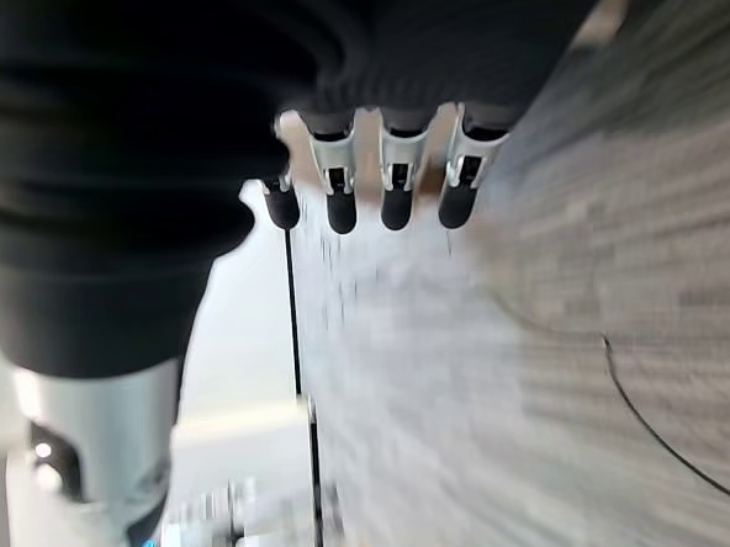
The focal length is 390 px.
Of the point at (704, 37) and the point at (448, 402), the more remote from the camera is the point at (448, 402).
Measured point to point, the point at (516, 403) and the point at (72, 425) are 40.7 inches apart.
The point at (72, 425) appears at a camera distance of 2.7 inches.
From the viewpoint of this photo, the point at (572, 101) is 31.7 inches away.
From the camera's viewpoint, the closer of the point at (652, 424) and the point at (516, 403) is the point at (652, 424).
